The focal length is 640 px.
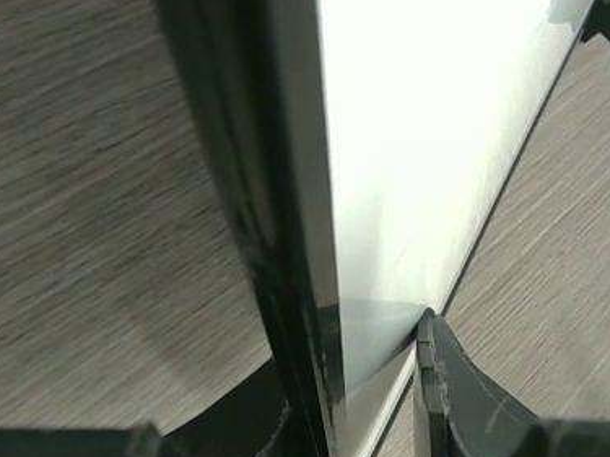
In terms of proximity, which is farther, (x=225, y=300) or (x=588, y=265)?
(x=588, y=265)

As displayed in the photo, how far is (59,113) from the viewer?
0.18 metres

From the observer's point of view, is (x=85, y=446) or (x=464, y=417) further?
(x=464, y=417)

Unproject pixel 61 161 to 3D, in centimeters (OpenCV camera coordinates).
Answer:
(-6.6, -1.8, 18.5)

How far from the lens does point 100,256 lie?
190 mm

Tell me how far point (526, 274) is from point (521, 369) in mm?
44

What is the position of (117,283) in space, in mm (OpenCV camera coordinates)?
(-54, 16, 193)

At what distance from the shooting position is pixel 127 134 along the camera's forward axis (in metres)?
0.19

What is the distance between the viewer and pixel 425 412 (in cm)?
9.6

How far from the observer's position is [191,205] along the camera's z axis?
0.20 metres

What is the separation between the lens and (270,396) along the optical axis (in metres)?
0.10

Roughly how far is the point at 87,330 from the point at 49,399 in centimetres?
2.1

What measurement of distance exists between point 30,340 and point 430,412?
129mm

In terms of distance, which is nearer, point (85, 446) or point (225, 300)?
point (85, 446)

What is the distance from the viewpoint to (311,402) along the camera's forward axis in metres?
0.10

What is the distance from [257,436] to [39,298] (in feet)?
0.40

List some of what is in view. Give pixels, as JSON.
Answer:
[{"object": "board", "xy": [431, 96]}]

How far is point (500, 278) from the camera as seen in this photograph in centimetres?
27.5
